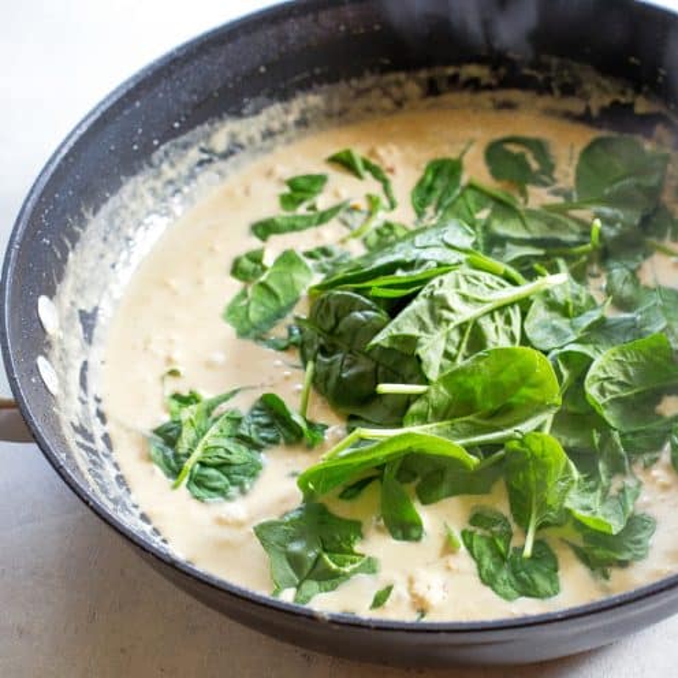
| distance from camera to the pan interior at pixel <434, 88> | 67.0 centimeters |
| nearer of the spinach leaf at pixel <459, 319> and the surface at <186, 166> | The spinach leaf at pixel <459, 319> |
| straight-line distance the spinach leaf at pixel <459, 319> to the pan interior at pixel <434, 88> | 15.9 centimeters |
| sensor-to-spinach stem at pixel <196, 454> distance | 54.7 centimeters |
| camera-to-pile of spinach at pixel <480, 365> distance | 52.5 centimeters |
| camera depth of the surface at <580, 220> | 61.2 centimeters |
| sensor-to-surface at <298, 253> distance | 61.1 centimeters |
